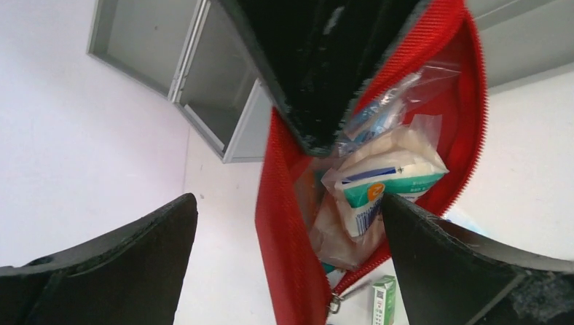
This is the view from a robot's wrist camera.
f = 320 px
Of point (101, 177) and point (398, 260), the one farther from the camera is point (101, 177).
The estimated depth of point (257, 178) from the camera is 0.53 m.
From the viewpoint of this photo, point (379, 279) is 0.38 m away.
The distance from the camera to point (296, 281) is 0.11 m.
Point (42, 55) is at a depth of 0.47 m.
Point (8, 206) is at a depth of 0.47 m.
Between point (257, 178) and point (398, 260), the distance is 0.41 m.
